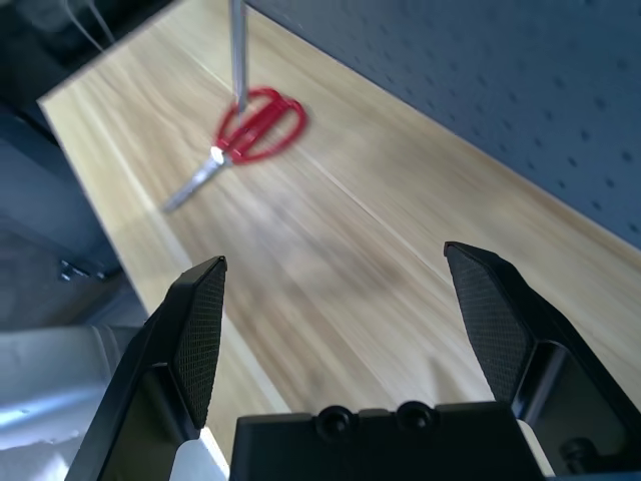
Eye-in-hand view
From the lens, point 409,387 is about 25.1 centimetres away.
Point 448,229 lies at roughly 29.2 centimetres from the camera.
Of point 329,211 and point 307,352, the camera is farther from point 329,211.
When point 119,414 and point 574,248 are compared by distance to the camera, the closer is point 119,414.
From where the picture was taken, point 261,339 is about 28.8 centimetres away.
